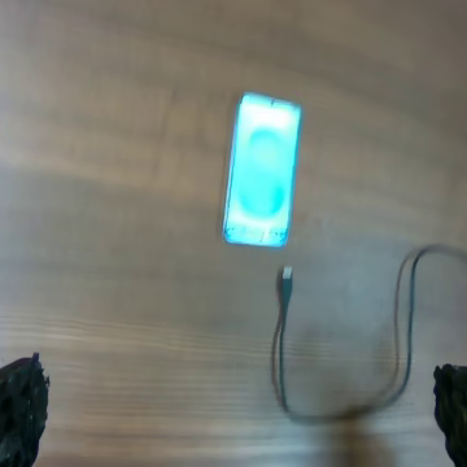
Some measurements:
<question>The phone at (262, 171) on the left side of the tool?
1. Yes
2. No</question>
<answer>2. No</answer>
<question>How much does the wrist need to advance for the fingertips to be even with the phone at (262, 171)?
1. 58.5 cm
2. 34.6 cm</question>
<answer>2. 34.6 cm</answer>
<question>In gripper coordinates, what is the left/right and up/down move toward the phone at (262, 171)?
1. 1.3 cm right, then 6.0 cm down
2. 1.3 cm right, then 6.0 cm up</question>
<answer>1. 1.3 cm right, then 6.0 cm down</answer>
